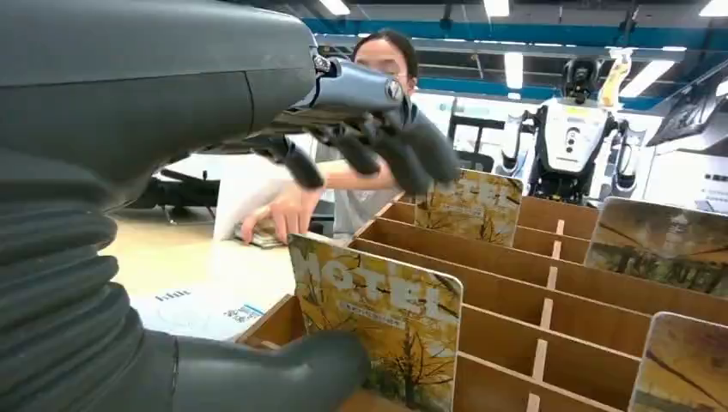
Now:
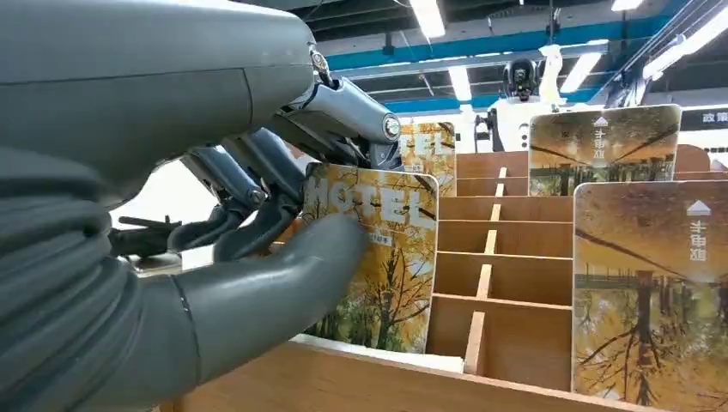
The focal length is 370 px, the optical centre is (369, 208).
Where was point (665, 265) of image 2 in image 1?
[726, 406]
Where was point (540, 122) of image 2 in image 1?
[614, 205]
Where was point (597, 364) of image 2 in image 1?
out of view
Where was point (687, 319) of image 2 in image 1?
out of view
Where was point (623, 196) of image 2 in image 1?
[702, 335]
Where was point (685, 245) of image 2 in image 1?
out of view
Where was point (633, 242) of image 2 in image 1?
[701, 378]
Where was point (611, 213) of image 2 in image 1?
[685, 345]
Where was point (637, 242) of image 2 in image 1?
[705, 379]
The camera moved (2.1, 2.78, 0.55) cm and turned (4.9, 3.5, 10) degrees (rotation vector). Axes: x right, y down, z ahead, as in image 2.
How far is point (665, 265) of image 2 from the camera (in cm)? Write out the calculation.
In image 1: (726, 406)
Lens distortion: small
Corrected for the turn = (726, 406) rotated by (-4.9, -3.5, -10) degrees = (729, 372)
Shift in y = 372 - 265 = 107 px
Pixels from centre = 372 - 208 = 164 px
Depth = (focal length * move down - pixels from centre * move ahead) / shift = (370 * 2.78 - 164 * 0.55) / 107 = (1028.6 - 90.2) / 107 = 938.4 / 107 = 8.8 cm
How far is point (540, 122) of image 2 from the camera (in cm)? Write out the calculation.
In image 1: (614, 205)
Lens distortion: small
Corrected for the turn = (614, 205) rotated by (-4.9, -3.5, -10) degrees = (581, 197)
Shift in y = 197 - 122 = 75 px
Pixels from centre = 197 - 208 = -11 px
Depth = (focal length * move down - pixels from centre * move ahead) / shift = (370 * 2.78 - (-11) * 0.55) / 75 = (1028.6 - (-6.05)) / 75 = 1034.65 / 75 = 13.8 cm
